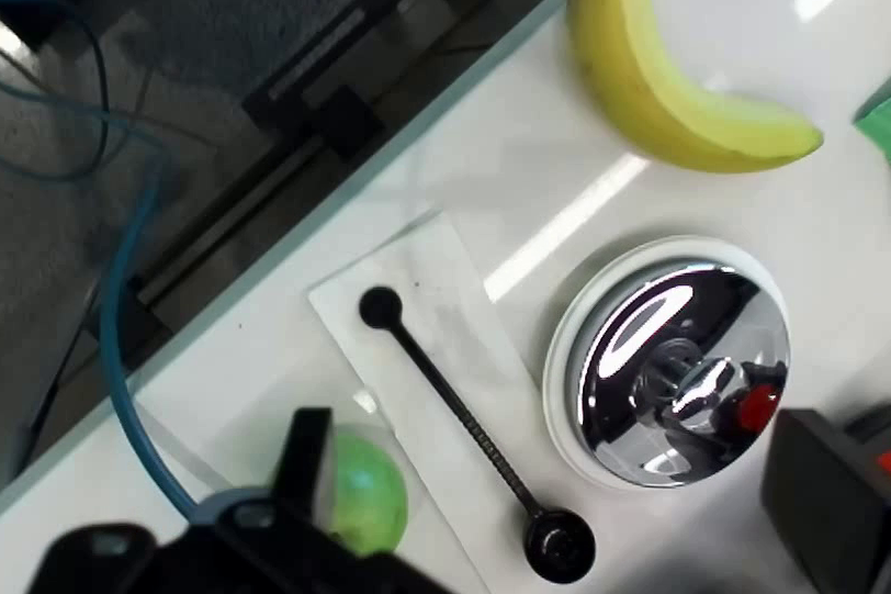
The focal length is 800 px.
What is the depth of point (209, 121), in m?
1.154
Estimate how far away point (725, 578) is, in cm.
51.6
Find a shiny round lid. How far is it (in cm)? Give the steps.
Location: (680, 347)
Opposite edges: (600, 464), (751, 279)
Apparent span = sqrt((751 - 600)^2 + (464 - 279)^2) = 239 px
Real span ≈ 12.4 cm
Distance = focal length * real span / apparent span = 800 * 12.4 / 239 = 41.5 cm
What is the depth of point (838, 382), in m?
0.490
